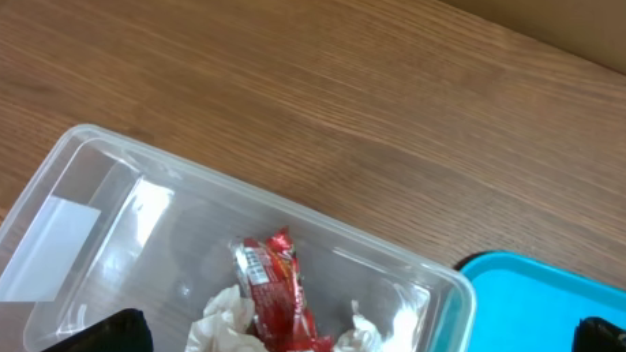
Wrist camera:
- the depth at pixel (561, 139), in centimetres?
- ~40.6 centimetres
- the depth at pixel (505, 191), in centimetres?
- ~40.0 centimetres
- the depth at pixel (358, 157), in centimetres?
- ~42.3 centimetres
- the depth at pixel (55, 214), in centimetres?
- ~35.5 centimetres
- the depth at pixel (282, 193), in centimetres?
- ~42.2 centimetres
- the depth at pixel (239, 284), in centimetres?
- ~39.4 centimetres
